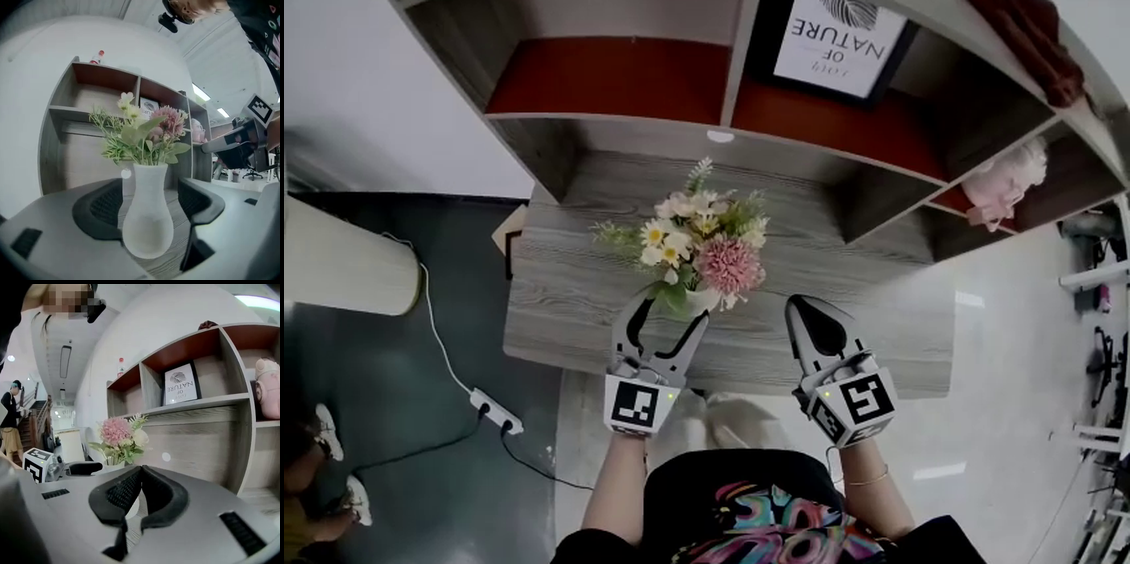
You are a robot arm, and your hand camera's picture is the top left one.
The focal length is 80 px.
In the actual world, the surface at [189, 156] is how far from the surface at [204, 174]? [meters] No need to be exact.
about 0.28 meters
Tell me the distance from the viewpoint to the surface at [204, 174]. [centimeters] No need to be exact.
about 47 centimeters
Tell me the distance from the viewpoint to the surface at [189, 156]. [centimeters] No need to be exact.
about 38 centimeters
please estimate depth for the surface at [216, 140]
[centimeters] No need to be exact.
about 12 centimeters
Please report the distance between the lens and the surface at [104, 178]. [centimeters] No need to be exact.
about 34 centimeters
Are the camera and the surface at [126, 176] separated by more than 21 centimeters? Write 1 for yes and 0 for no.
1
